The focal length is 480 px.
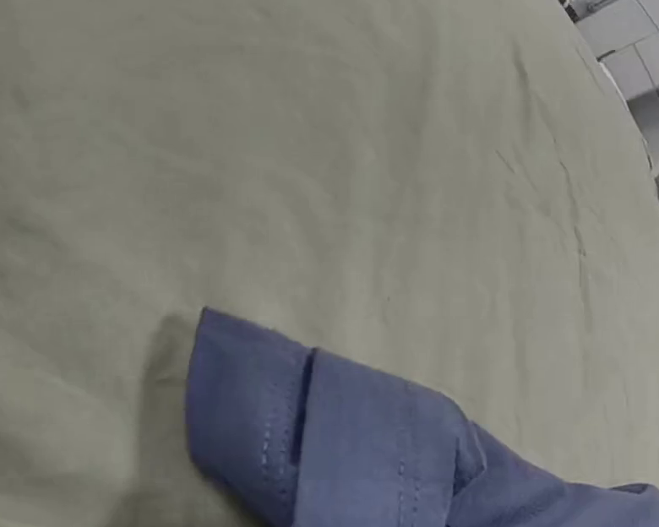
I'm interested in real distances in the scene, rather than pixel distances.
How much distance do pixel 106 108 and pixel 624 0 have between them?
236.56 inches

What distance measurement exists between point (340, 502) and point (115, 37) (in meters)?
0.11

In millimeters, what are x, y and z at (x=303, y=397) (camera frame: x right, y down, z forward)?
(-5, 24, 85)

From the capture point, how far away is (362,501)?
77mm

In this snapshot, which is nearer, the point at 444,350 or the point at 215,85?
the point at 215,85

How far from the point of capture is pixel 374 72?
0.17 metres

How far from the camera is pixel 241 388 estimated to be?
0.267 ft

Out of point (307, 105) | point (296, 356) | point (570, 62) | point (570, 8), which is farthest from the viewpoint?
point (570, 8)

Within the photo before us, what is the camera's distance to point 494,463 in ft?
0.39

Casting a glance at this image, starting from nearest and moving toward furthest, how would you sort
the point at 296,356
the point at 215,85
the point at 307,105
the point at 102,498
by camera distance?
the point at 102,498, the point at 296,356, the point at 215,85, the point at 307,105

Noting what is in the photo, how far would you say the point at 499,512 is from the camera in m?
0.12

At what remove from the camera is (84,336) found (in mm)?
74

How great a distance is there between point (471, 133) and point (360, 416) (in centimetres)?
16.7

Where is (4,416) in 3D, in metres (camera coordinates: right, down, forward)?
(-0.050, 0.021, 0.060)

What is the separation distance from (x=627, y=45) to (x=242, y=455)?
16.485ft

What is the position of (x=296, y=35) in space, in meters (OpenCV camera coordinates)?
(-0.012, -0.074, 0.146)

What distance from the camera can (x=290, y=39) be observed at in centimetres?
14.3

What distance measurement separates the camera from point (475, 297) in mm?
162

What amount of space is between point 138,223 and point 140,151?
0.054 ft

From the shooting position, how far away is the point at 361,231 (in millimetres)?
132

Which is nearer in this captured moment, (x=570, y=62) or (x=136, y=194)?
(x=136, y=194)

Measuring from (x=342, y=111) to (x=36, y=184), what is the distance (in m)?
0.10
